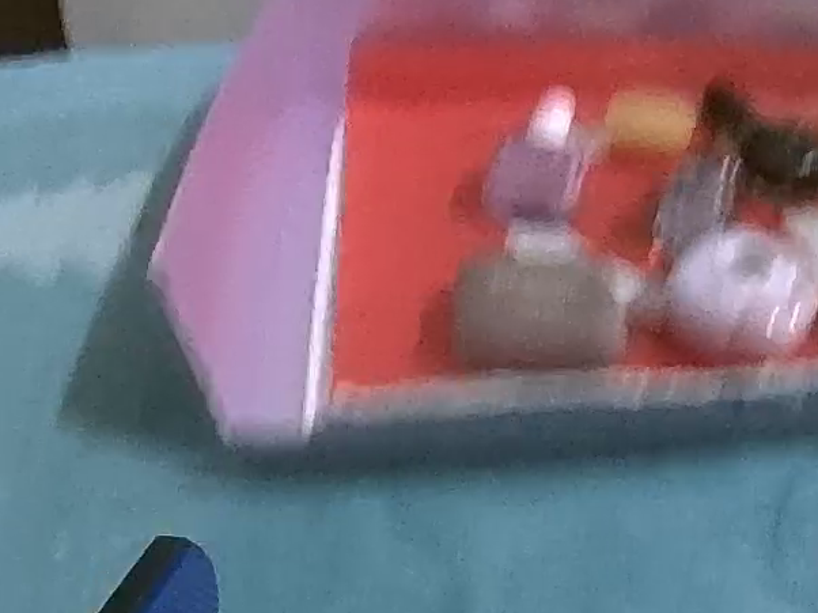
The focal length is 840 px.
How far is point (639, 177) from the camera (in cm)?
33.6
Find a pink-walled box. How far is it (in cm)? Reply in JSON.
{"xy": [250, 241], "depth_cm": 24.1}
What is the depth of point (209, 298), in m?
0.20
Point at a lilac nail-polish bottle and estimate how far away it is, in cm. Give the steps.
Position in the image: (540, 169)
Edge pixels: (501, 145), (586, 176)
Size in pixels = sqrt((586 - 501)^2 + (176 - 145)^2) = 90 px
Real size ≈ 3.4 cm
Depth = focal length * real size / size in pixels = 840 * 3.4 / 90 = 31.7 cm
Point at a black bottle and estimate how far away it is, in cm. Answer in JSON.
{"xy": [775, 143], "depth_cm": 32.5}
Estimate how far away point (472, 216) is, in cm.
30.8
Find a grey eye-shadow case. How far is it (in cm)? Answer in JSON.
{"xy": [534, 307], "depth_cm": 23.5}
